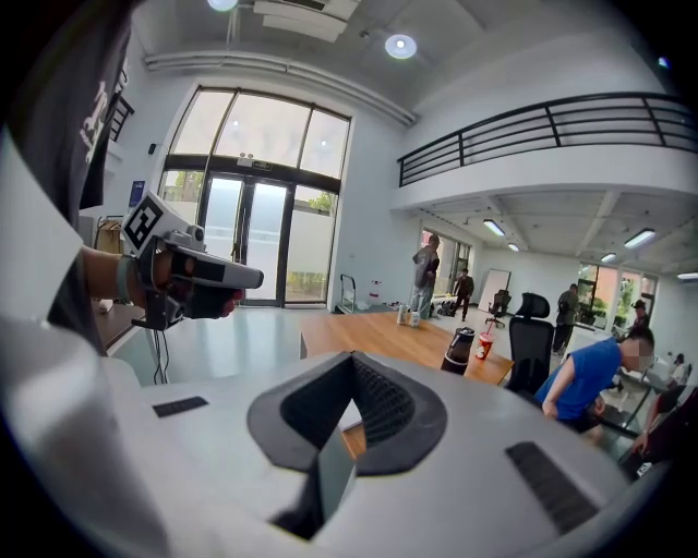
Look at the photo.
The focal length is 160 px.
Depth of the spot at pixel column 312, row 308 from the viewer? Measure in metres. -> Around 3.430 metres.
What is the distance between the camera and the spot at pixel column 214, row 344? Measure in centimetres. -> About 165.7 centimetres from the camera.
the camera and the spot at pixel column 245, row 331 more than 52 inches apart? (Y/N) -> Y
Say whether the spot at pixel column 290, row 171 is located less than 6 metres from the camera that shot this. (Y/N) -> Y
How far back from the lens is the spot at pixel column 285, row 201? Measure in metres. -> Roughly 2.895 metres.
